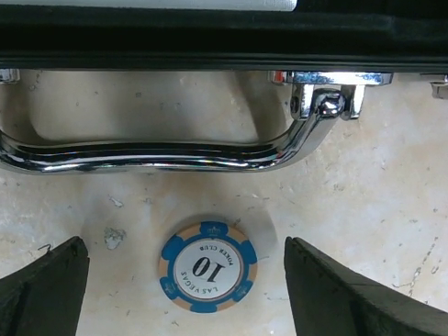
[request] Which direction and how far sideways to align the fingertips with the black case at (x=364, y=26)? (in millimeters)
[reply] Best guess: 44 mm to the right.
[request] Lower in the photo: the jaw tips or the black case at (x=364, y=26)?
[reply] The jaw tips are lower in the photo.
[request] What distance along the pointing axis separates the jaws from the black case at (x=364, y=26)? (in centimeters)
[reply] The black case at (x=364, y=26): 1.2 cm.
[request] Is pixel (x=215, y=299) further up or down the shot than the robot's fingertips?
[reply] In the shot, pixel (x=215, y=299) appears further down.
